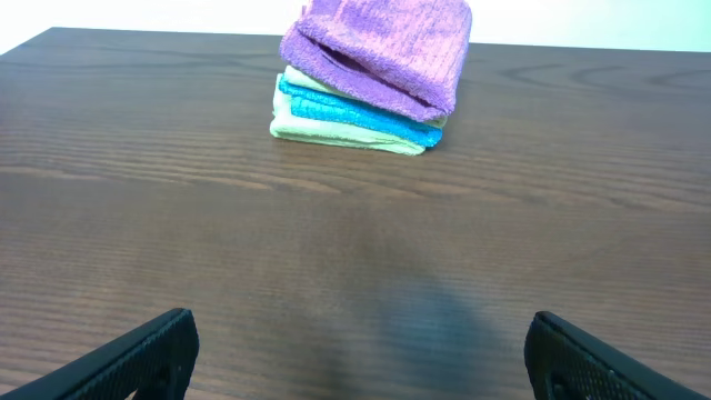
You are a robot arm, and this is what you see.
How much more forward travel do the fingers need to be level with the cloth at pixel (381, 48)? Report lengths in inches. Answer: 10.3
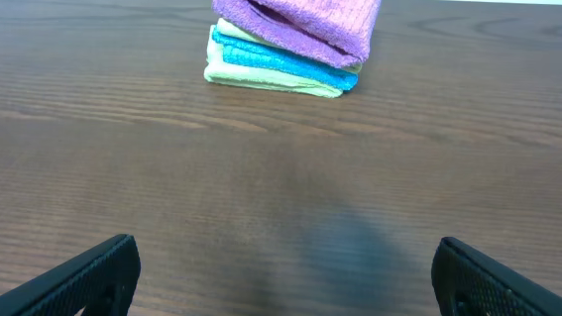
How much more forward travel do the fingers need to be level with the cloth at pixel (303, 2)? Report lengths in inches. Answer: 10.3
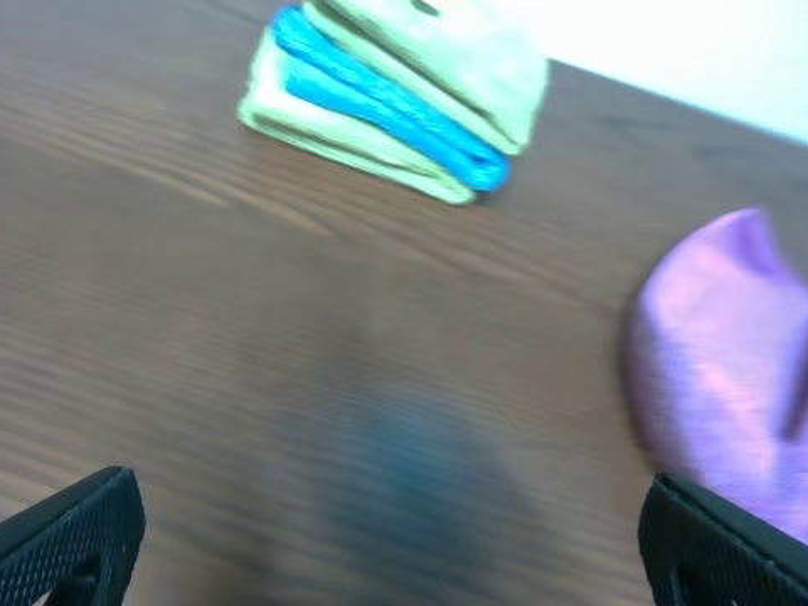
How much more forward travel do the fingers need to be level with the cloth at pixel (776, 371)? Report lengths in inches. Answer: 6.7
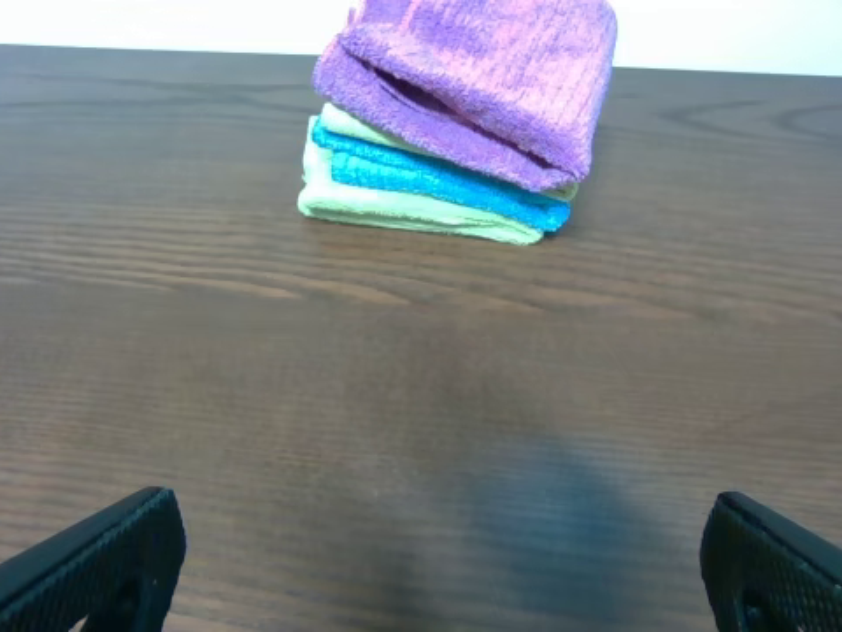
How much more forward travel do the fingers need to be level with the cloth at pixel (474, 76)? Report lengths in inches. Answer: 10.4
